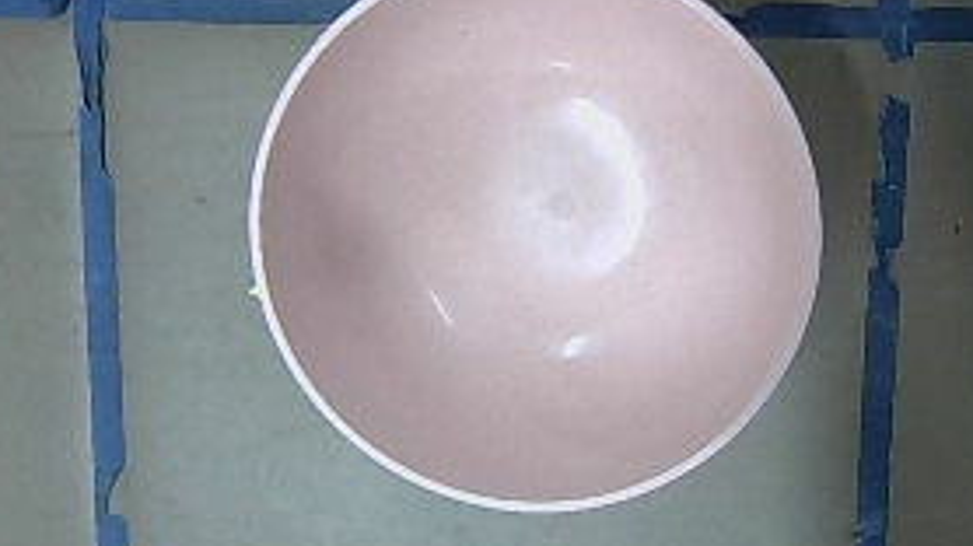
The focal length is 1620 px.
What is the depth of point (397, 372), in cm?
46.1
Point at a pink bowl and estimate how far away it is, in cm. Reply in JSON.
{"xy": [537, 215], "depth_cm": 48.1}
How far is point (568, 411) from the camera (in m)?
0.470
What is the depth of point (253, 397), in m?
0.504
